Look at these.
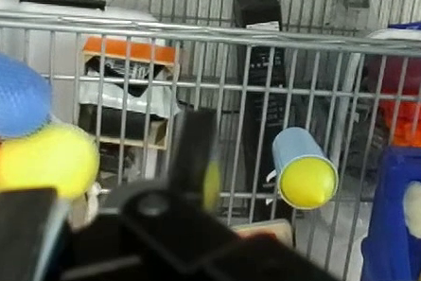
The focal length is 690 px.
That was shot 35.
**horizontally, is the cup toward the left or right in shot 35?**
Right

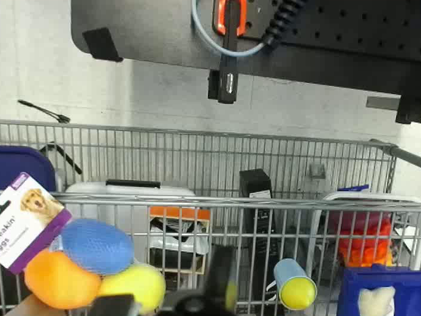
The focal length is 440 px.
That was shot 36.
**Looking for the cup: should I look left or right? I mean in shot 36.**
Right

